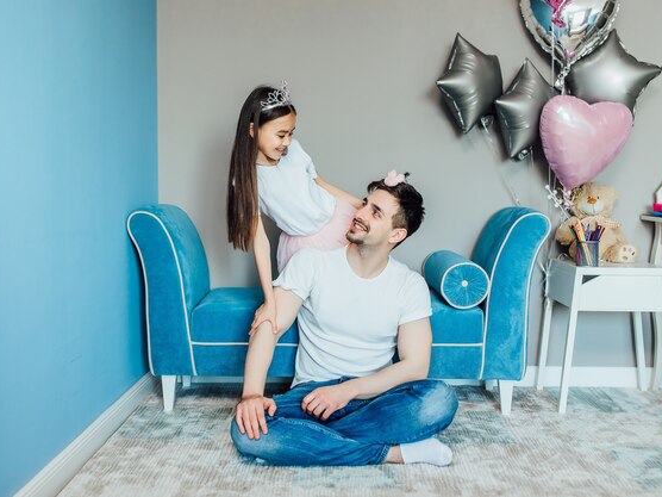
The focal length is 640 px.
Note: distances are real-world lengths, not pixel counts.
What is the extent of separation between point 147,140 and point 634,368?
7.69 feet

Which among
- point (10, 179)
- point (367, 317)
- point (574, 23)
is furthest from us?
point (574, 23)

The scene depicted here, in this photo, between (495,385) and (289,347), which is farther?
(495,385)

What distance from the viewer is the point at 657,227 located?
2.79 m

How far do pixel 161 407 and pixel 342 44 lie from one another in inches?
67.0

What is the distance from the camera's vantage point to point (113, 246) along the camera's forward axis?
2.24 meters

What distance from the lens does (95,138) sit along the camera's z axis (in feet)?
6.88

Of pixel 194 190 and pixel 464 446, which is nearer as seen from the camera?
pixel 464 446

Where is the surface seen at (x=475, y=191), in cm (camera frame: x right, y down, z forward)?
(64, -25, 285)

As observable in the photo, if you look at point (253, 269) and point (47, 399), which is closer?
point (47, 399)

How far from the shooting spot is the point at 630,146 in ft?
9.29

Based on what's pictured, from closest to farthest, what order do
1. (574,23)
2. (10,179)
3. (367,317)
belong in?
(10,179) < (367,317) < (574,23)

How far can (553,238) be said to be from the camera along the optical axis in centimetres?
286

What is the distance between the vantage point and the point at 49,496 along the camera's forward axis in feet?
5.62

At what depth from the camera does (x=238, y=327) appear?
2.39 m

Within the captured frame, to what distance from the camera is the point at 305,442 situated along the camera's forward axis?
1844 millimetres

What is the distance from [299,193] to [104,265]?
2.36ft

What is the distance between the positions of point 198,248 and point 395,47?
4.02ft

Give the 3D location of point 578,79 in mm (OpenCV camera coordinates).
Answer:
(1002, -686, 2623)

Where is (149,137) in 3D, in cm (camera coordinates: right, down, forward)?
(-77, -47, 272)

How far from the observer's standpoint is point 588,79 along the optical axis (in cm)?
260

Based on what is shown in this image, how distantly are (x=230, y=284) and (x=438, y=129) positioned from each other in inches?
45.4

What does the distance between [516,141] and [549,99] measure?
20 centimetres
